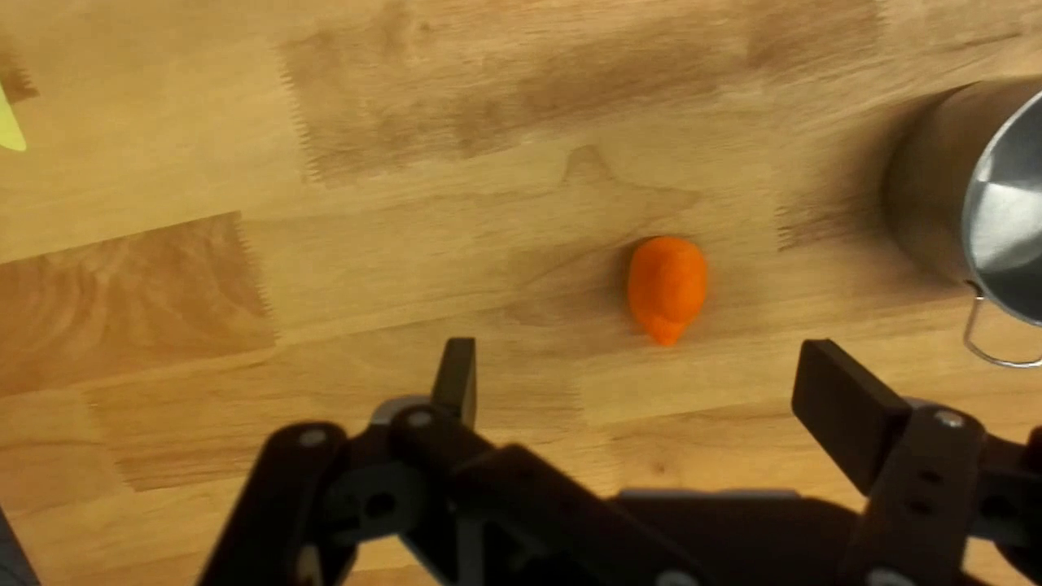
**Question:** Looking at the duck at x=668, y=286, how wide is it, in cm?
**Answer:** about 3.6 cm

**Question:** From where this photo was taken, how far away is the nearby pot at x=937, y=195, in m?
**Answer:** about 0.229 m

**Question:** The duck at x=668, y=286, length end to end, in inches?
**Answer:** about 2.0 in

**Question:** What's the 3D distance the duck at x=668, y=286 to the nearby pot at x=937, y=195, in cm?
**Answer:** about 10.6 cm

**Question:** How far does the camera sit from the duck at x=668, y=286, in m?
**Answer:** about 0.258 m

